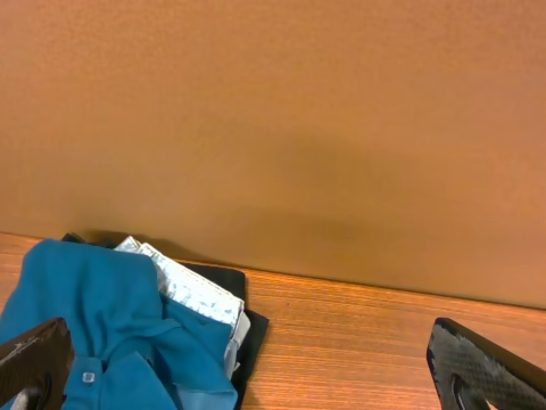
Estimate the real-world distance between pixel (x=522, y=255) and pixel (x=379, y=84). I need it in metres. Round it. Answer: The real-world distance between pixel (x=522, y=255) and pixel (x=379, y=84) is approximately 0.34 metres.
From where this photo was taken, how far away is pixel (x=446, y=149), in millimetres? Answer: Pixel (x=446, y=149) lies at roughly 329 millimetres from the camera.
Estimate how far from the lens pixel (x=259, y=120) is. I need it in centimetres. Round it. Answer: The distance from the camera to pixel (x=259, y=120) is 31 centimetres.
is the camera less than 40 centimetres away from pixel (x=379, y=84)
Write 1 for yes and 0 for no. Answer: 1
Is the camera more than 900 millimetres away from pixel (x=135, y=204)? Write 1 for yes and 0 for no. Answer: 0
